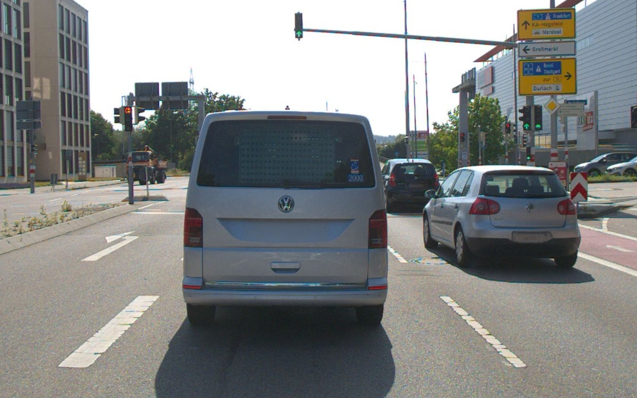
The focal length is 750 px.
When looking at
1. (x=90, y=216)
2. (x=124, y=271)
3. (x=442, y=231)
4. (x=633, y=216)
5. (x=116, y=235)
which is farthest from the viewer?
(x=633, y=216)

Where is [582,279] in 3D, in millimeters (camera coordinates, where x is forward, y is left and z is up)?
(10022, -3477, -1013)

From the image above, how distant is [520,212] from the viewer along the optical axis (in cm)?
1041

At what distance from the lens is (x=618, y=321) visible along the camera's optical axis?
7381mm

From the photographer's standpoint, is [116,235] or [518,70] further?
[518,70]

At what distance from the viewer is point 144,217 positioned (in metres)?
19.9

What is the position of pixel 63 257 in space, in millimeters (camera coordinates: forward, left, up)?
(12076, 4060, -884)

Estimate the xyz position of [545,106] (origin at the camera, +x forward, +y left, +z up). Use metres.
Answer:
(25.88, -7.79, 3.05)

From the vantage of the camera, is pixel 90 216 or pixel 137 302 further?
pixel 90 216

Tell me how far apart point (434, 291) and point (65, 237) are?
896cm

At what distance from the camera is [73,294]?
343 inches

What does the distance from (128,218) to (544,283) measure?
42.0 ft

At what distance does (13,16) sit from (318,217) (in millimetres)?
81652

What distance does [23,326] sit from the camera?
23.2 feet

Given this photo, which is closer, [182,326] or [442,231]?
[182,326]

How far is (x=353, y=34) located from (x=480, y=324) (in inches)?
779

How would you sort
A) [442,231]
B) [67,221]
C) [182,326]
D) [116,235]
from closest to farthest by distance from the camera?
[182,326] → [442,231] → [116,235] → [67,221]

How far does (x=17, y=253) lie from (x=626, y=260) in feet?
32.0

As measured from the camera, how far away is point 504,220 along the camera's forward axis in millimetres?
10495

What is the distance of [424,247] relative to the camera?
535 inches

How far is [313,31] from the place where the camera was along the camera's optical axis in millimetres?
25779

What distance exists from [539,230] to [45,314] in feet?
21.0

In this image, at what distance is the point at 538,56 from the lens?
25795 millimetres
